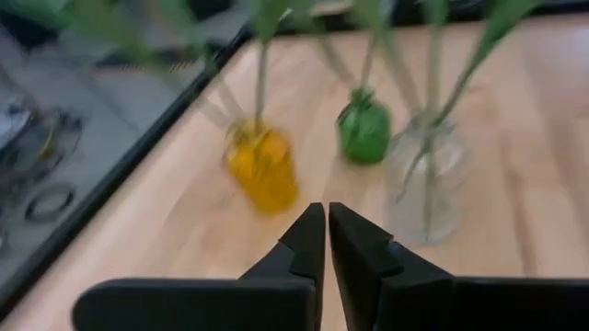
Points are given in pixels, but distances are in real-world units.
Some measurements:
Question: How far is the spot at pixel (64, 210) from the spot at pixel (223, 175)? Roughly is fine. Say it as you would aloud.
Answer: One thousand nine hundred sixty-six millimetres.

Question: How far is the spot at pixel (462, 52) from the spot at pixel (114, 271)? Roughly is fine. Say it as you would aloud.
Answer: Five hundred ninety-eight millimetres.

Question: How far is the spot at pixel (478, 210) from the spot at pixel (104, 223)? Roughly is fine. Say it as you would aloud.
Answer: Four hundred forty-seven millimetres.

Question: camera to the spot at pixel (462, 52) distance pls
Roughly is fine. Say it as you would aloud.
Answer: Four hundred ninety-six millimetres.

Question: Range to the spot at pixel (478, 210)? Roughly is fine. Say it as you would aloud.
Answer: Two hundred ninety-five millimetres.

Question: How far back from the lens is the spot at pixel (104, 223)? Roughly is fine. Say it as you would aloud.
Answer: Three hundred ninety-one millimetres.

Question: Quick one: the spot at pixel (114, 271) nearer the lens than the spot at pixel (223, 175)? Yes or no?
Answer: Yes.

Question: Say whether the spot at pixel (217, 190) is located less than 600 millimetres from the camera that shot this. Yes or no?
Answer: Yes.

